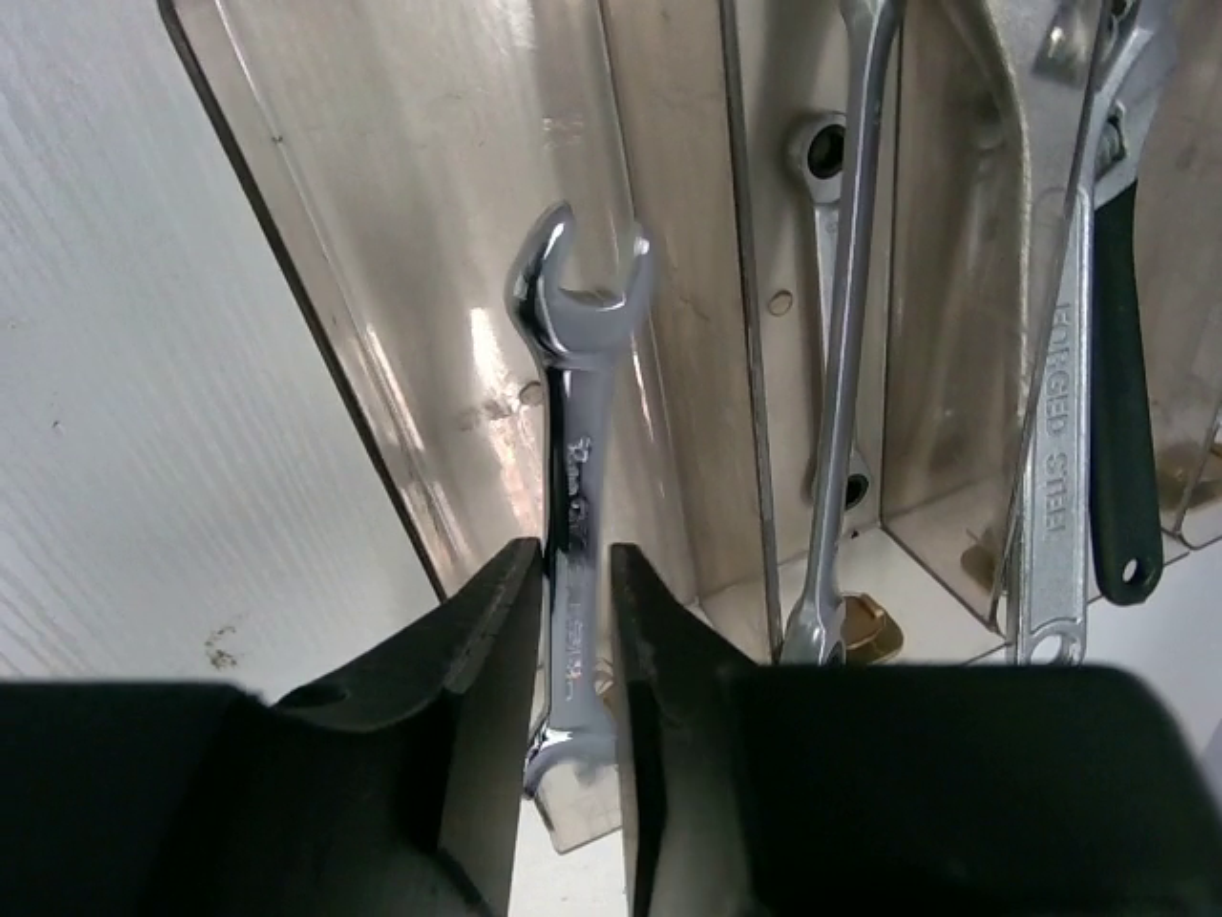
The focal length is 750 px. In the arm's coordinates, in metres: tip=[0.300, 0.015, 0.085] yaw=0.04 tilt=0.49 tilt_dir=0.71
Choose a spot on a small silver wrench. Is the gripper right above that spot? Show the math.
Small silver wrench: pixel (579, 363)
Where the gripper would land: (565, 538)
Offset right in the picture ≈ 0.006 m
Offset up in the picture ≈ 0.035 m
Picture right, in the arm's axes = (cos(yaw), sin(yaw)) = (cos(0.04), sin(0.04)) = (0.999, 0.040)
Picture up, in the arm's axes = (-sin(yaw), cos(yaw)) = (-0.040, 0.999)
Move = offset right · picture right + offset up · picture up = 0.006 · (0.999, 0.040) + 0.035 · (-0.040, 0.999) = (0.005, 0.035) m
Target = tip + move = (0.300, 0.015) + (0.005, 0.035) = (0.305, 0.050) m
Distance to move = √(0.005² + 0.035²) = 0.035 m
Lined up (within 0.02 m)? 0.035 ≥ 0.02, so no
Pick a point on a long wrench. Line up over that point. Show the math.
Long wrench: pixel (854, 287)
Where the gripper would land: (565, 538)
Offset right in the picture ≈ 0.082 m
Offset up in the picture ≈ 0.035 m
Picture right, in the arm's axes = (cos(yaw), sin(yaw)) = (cos(0.04), sin(0.04)) = (0.999, 0.040)
Picture up, in the arm's axes = (-sin(yaw), cos(yaw)) = (-0.040, 0.999)
Move = offset right · picture right + offset up · picture up = 0.082 · (0.999, 0.040) + 0.035 · (-0.040, 0.999) = (0.081, 0.038) m
Target = tip + move = (0.300, 0.015) + (0.081, 0.038) = (0.381, 0.053) m
Distance to move = √(0.081² + 0.038²) = 0.089 m
Lined up before moving (within 0.02 m)? 0.089 ≥ 0.02, so no
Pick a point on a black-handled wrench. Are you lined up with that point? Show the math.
Black-handled wrench: pixel (1098, 402)
Where the gripper would land: (565, 538)
Offset right in the picture ≈ 0.171 m
Offset up in the picture ≈ -0.008 m (as if seen from straight overhead; perspective puts the point's pixel above the landing spot)
Picture right, in the arm's axes = (cos(yaw), sin(yaw)) = (cos(0.04), sin(0.04)) = (0.999, 0.040)
Picture up, in the arm's axes = (-sin(yaw), cos(yaw)) = (-0.040, 0.999)
Move = offset right · picture right + offset up · picture up = 0.171 · (0.999, 0.040) + (-0.008) · (-0.040, 0.999) = (0.171, -0.001) m
Target = tip + move = (0.300, 0.015) + (0.171, -0.001) = (0.471, 0.014) m
Distance to move = √(0.171² + (-0.001)²) = 0.171 m
Lined up (within 0.02 m)? 0.171 ≥ 0.02, so no
